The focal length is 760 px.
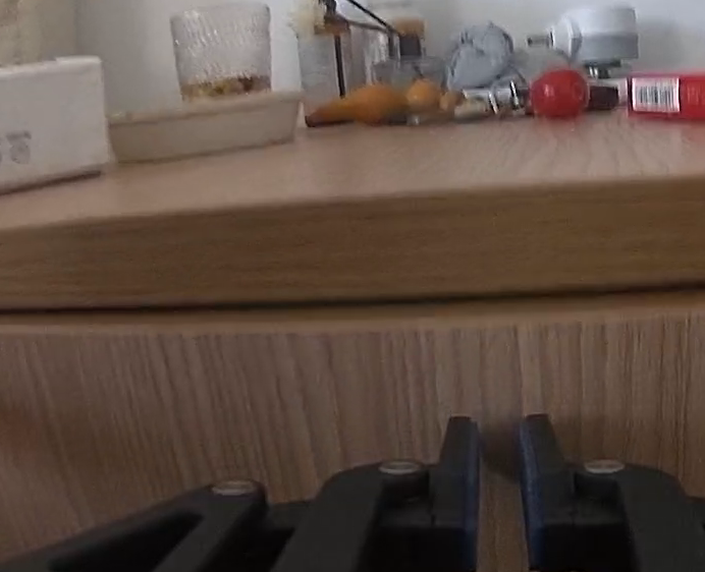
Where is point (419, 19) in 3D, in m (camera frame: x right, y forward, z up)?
(0.047, 0.556, 0.204)

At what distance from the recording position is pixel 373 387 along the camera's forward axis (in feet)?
0.56

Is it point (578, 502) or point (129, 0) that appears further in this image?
point (129, 0)

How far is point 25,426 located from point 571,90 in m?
0.30

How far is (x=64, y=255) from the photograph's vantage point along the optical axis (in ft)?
0.65

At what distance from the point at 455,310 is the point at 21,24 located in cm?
54.5

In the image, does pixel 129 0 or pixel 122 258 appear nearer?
pixel 122 258

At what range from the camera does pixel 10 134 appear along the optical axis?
0.32m

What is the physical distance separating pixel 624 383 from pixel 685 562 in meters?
0.09

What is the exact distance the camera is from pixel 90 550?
78mm

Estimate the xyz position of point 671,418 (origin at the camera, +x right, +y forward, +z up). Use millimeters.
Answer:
(67, 150, -29)

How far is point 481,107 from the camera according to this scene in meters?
0.42

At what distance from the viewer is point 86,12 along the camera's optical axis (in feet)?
2.15

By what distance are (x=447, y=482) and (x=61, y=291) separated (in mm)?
140

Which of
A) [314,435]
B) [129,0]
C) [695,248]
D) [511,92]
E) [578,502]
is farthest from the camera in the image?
[129,0]

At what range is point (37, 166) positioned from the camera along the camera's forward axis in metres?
0.33

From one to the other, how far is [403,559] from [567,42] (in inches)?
19.36

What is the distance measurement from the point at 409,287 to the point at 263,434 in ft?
0.17

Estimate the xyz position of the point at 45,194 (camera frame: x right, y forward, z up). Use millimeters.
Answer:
(-125, 287, 35)

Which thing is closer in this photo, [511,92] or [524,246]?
[524,246]

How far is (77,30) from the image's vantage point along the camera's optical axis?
65.7 centimetres

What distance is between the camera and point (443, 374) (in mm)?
166

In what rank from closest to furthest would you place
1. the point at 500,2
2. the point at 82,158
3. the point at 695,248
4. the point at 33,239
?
the point at 695,248 < the point at 33,239 < the point at 82,158 < the point at 500,2
